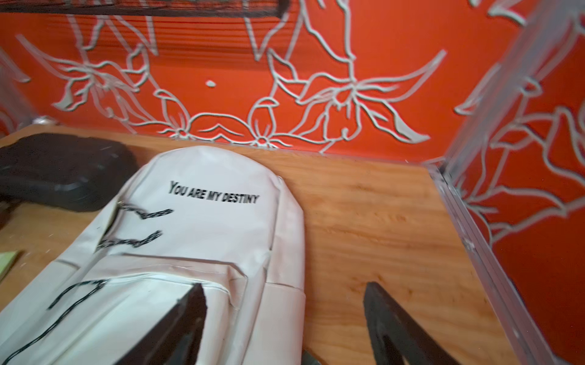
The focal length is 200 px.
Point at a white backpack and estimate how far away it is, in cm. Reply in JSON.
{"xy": [202, 221], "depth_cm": 33.7}
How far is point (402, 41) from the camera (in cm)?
37.0
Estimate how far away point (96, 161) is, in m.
0.376
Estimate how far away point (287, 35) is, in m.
0.395
